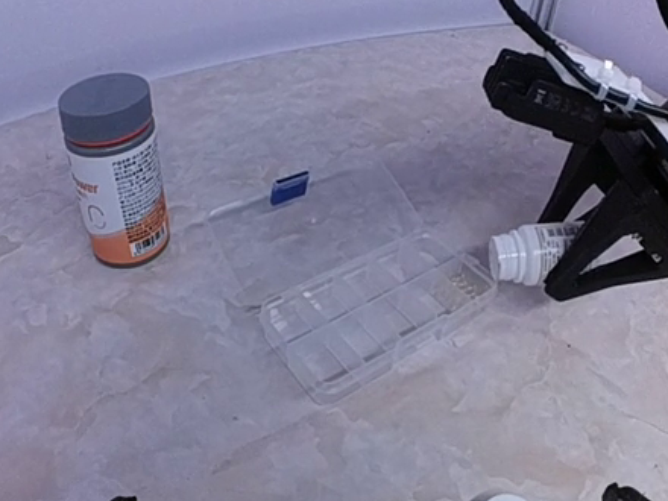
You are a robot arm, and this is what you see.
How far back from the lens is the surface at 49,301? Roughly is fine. approx. 29 cm
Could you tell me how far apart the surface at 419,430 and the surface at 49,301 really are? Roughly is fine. approx. 23 cm
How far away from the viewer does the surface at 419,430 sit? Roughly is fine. approx. 25 cm
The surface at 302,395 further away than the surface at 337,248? no
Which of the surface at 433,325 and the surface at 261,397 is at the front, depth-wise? the surface at 261,397
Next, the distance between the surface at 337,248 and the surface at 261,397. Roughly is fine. approx. 12 cm
